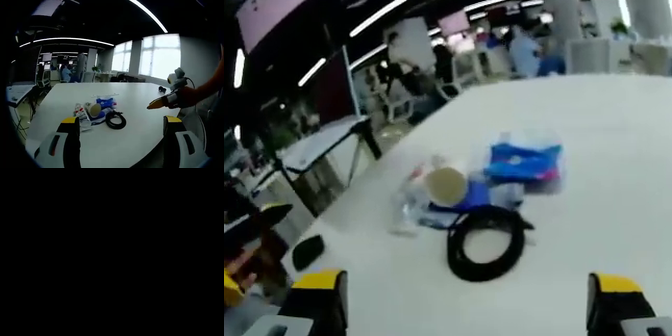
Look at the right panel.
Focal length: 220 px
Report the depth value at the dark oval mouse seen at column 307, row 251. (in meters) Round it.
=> 0.38
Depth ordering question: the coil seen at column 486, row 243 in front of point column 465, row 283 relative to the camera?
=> no
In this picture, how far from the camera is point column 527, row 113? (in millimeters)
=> 616
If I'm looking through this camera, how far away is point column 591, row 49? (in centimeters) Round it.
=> 129
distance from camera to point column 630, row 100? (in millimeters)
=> 485
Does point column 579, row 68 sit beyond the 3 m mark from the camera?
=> no
